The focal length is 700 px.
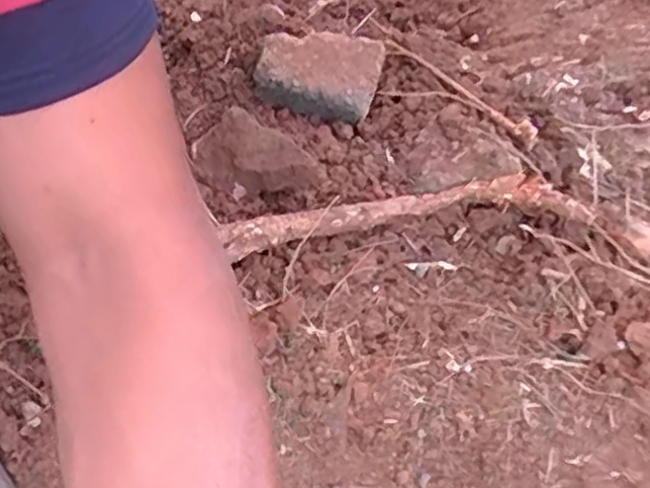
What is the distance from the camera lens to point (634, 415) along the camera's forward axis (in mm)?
484

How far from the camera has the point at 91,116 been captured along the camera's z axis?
0.213 meters

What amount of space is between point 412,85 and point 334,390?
29.9 centimetres

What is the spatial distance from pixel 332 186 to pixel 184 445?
0.348 m

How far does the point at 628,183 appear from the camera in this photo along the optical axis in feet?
2.014

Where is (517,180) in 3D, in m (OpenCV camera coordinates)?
(0.144, -0.047, 0.532)

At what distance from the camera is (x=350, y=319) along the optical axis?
50.2 cm

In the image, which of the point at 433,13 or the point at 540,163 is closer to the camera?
the point at 540,163

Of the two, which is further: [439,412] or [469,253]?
[469,253]

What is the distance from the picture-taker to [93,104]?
21.2cm

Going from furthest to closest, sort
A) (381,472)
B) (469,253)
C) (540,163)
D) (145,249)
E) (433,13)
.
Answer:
(433,13) > (540,163) > (469,253) > (381,472) > (145,249)

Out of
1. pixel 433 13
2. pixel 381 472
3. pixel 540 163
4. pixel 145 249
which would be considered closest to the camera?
pixel 145 249

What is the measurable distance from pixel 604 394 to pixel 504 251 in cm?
12.7

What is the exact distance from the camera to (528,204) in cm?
54.0

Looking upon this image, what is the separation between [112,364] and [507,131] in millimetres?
460

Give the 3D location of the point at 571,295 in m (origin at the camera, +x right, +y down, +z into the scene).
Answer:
(0.178, 0.037, 0.513)

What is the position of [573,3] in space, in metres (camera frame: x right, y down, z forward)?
(0.336, -0.325, 0.964)

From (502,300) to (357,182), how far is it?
0.143 meters

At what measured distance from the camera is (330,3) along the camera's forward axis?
88.8 cm

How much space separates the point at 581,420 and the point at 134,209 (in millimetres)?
372

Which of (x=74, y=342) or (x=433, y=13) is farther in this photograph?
(x=433, y=13)

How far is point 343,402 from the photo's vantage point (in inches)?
18.68

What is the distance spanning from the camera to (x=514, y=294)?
0.523 metres
